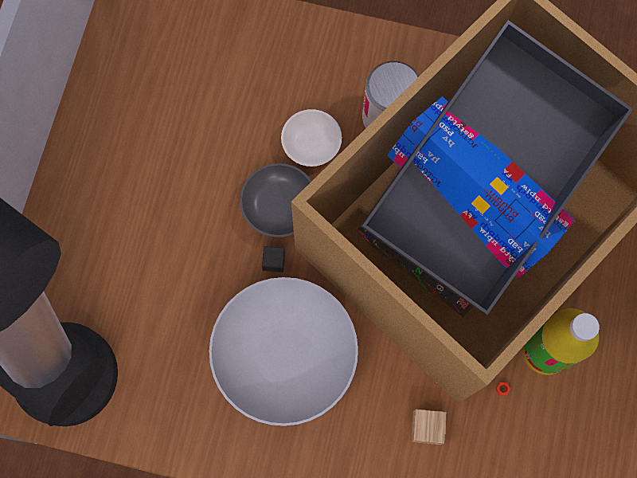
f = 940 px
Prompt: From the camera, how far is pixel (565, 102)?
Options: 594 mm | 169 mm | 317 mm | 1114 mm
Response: 1114 mm

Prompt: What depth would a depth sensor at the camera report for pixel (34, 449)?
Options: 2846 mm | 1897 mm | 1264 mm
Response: 1897 mm

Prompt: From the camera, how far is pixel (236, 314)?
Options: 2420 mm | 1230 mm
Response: 1230 mm

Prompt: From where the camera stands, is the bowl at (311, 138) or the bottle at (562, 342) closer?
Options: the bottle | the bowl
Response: the bottle

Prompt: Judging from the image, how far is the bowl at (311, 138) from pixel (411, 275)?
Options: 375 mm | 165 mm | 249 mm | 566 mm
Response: 249 mm

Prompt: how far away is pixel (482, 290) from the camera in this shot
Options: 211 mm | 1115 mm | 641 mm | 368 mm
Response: 1115 mm

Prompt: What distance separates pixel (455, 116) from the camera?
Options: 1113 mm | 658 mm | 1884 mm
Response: 1113 mm

